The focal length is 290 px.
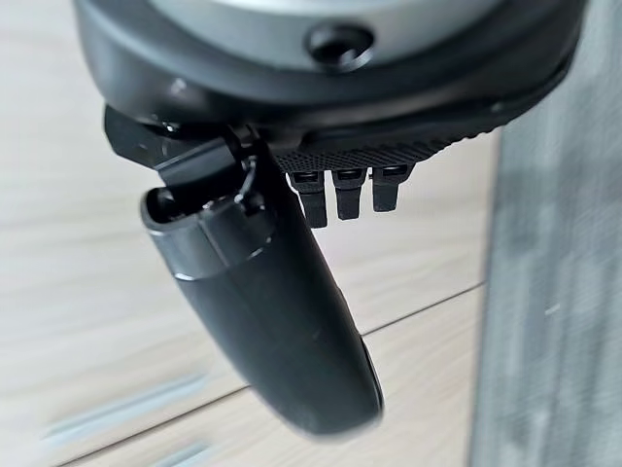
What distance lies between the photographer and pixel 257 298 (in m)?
0.056

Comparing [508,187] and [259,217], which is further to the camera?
[508,187]

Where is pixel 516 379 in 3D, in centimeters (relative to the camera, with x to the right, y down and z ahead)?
(42.5, 27.7, 59.8)

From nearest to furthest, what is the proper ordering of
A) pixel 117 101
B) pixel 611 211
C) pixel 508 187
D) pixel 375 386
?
1. pixel 117 101
2. pixel 375 386
3. pixel 611 211
4. pixel 508 187

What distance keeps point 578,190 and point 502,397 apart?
0.437 m

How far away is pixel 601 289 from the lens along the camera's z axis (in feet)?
1.604

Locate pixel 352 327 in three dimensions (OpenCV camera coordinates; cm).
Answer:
(1.1, 2.1, 7.4)

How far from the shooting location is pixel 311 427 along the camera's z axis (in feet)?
0.252

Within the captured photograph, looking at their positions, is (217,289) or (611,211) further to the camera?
(611,211)

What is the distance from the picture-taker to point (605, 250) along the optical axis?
48.0cm

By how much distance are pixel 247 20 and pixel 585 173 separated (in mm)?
663

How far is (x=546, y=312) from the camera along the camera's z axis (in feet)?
1.809

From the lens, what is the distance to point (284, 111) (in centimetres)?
5.1

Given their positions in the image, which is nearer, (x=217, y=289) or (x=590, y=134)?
(x=217, y=289)

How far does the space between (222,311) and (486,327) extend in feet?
2.379

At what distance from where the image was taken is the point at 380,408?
3.29 inches

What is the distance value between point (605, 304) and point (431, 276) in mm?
299

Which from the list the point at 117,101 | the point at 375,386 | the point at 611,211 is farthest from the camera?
the point at 611,211

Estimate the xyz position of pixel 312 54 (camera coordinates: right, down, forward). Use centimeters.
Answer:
(0.1, -2.8, 4.3)

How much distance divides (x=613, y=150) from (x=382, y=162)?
619 millimetres

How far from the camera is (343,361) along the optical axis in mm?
70

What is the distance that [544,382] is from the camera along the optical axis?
562 millimetres

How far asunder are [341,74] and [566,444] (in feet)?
2.611
